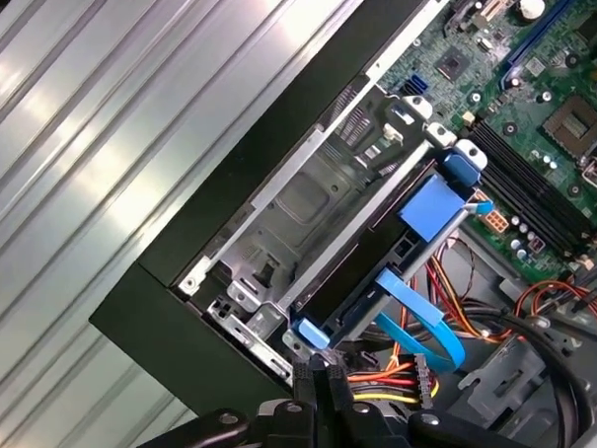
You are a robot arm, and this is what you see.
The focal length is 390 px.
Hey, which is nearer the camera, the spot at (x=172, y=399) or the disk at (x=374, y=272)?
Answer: the disk at (x=374, y=272)
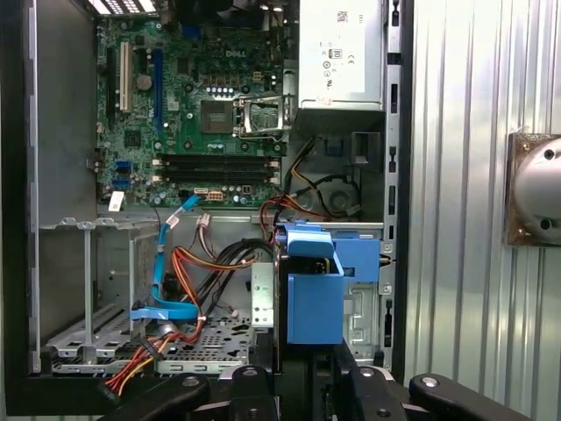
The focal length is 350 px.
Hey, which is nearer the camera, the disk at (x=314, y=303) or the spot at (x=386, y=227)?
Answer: the disk at (x=314, y=303)
